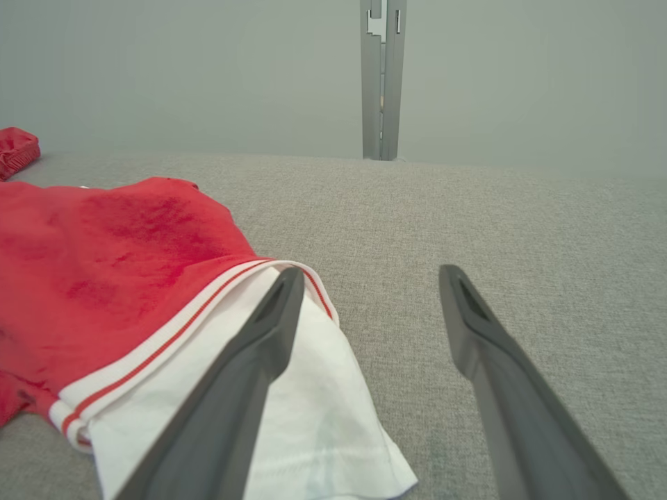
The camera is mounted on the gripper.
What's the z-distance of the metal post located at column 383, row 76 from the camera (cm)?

Roughly 63.4 cm.

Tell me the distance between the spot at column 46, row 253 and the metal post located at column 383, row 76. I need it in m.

Roughly 0.601 m.

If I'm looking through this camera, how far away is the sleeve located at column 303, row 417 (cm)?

Roughly 14.8 cm.

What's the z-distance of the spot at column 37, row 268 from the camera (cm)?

Roughly 19.2 cm.

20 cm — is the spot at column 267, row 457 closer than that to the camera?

Yes.

